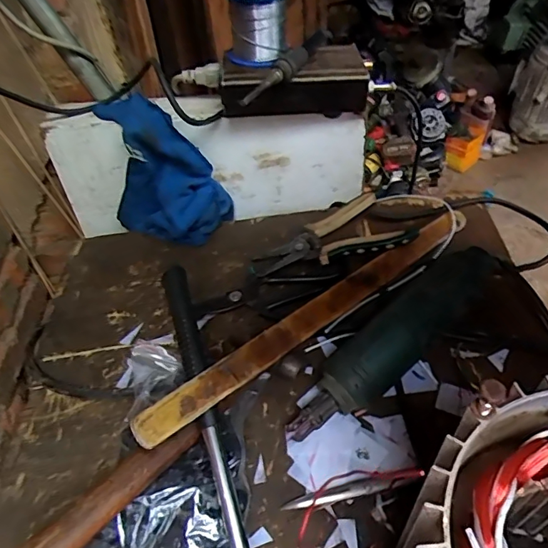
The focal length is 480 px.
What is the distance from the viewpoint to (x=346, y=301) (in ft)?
1.374

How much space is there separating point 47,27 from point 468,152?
1.365 m

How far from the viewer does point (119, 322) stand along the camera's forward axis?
1.507 feet

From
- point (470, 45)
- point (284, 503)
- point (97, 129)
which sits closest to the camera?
point (284, 503)

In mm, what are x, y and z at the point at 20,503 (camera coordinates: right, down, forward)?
(-184, 167, 350)

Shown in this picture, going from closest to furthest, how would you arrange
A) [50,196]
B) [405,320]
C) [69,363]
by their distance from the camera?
[405,320]
[69,363]
[50,196]

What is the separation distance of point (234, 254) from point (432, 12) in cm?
147.2

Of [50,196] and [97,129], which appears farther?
[50,196]

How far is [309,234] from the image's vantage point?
50.6 centimetres

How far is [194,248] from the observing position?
0.521m

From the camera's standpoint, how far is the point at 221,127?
0.497 metres

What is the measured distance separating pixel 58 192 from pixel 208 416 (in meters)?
0.416

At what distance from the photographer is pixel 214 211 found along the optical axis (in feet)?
1.743

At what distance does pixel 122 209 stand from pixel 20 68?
167 millimetres

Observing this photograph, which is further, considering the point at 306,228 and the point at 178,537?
the point at 306,228

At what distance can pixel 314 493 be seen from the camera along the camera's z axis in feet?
1.147

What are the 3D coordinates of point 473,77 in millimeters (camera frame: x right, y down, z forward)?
(713, -701, 1718)

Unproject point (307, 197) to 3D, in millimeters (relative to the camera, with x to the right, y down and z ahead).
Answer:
(39, -90, 564)

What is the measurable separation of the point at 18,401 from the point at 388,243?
20.36 inches

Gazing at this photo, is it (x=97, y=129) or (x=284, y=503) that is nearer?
(x=284, y=503)

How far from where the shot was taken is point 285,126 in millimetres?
508

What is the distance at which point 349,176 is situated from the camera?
547 mm

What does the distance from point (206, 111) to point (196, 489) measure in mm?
361
